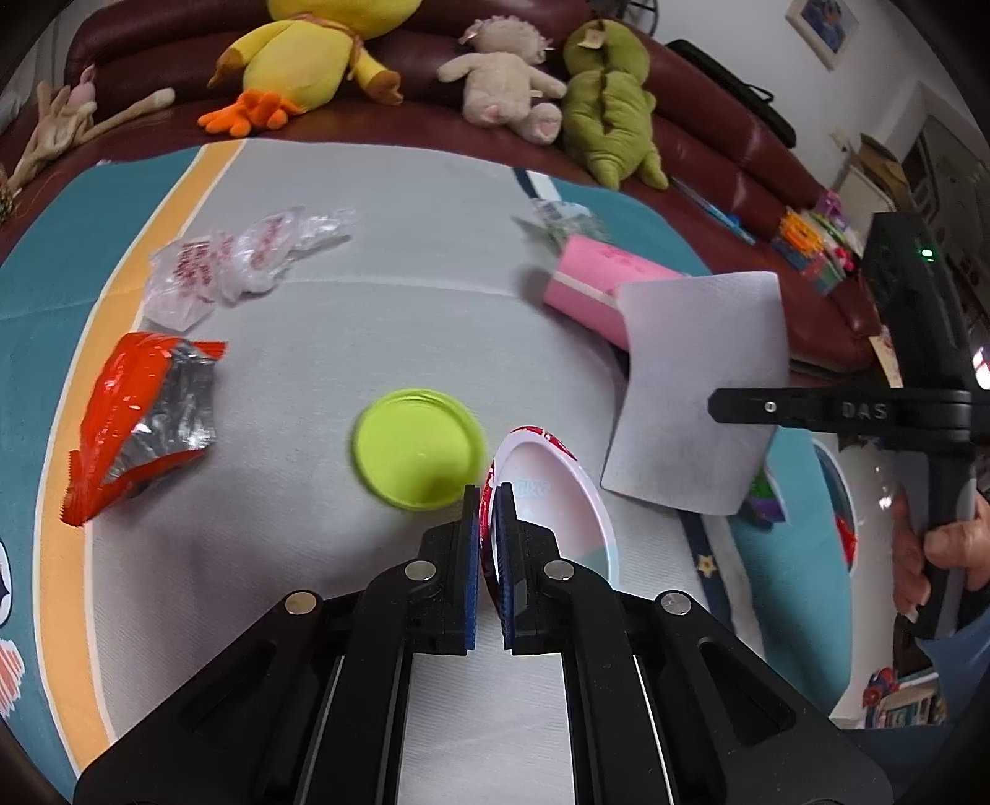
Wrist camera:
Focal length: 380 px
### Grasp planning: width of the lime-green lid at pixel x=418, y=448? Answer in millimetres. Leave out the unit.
61

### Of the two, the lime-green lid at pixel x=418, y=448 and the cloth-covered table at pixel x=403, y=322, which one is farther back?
cloth-covered table

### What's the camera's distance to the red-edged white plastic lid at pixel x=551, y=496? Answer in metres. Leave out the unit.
0.138

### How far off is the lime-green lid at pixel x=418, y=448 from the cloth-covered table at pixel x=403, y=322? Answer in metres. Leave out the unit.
0.079

